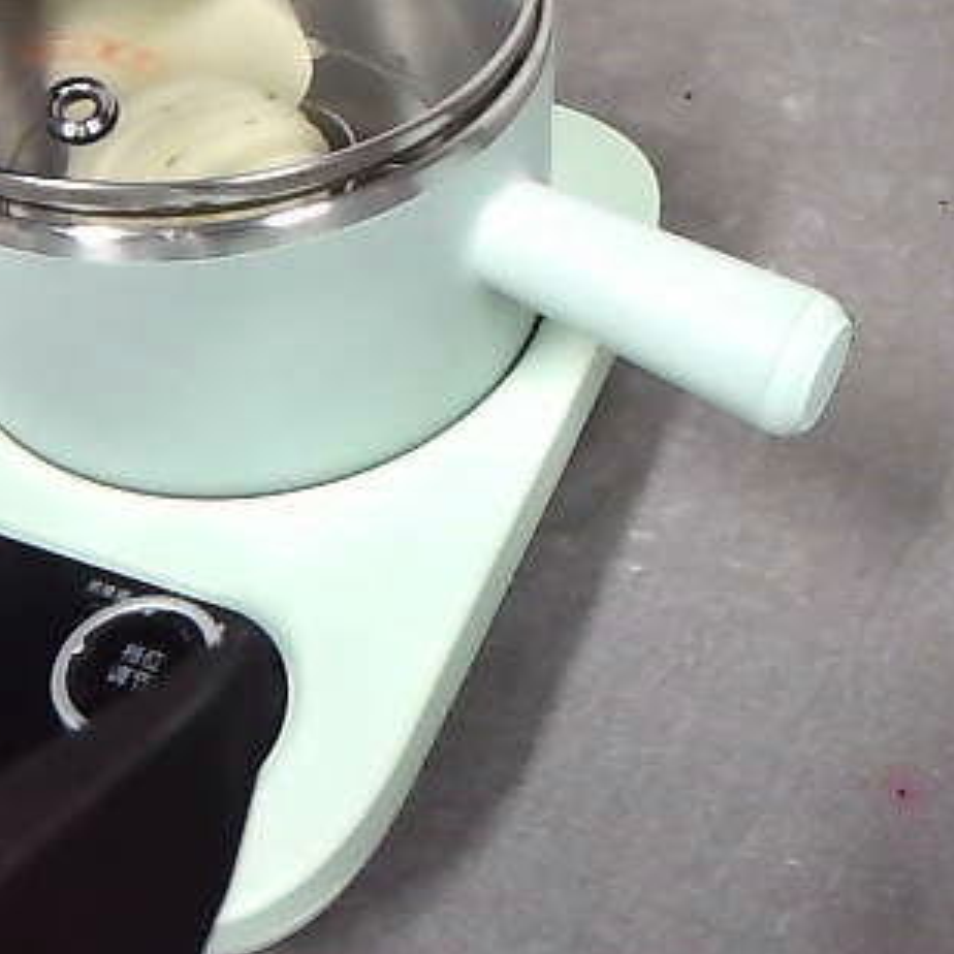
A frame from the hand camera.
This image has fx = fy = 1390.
How wide must the gripper open to fit around the handle seen at (707, 320)?
~1.1 in

From this vantage point, how far off is the handle seen at (707, 320)?
~11.2 in

Please tell me how long the handle seen at (707, 320) is.
~3.3 in

